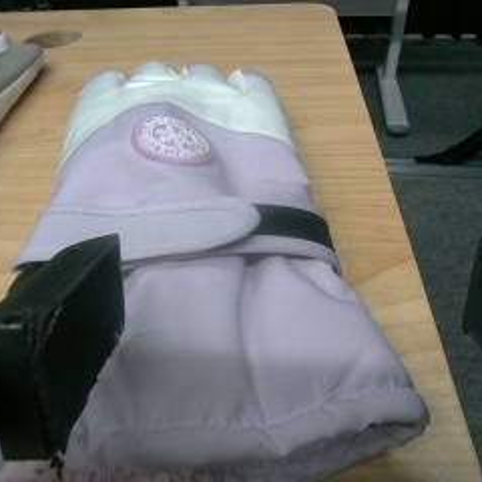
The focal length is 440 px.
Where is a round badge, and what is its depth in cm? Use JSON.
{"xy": [169, 141], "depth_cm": 15.6}
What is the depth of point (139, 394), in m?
0.092
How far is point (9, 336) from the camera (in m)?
0.061
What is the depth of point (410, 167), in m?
1.241
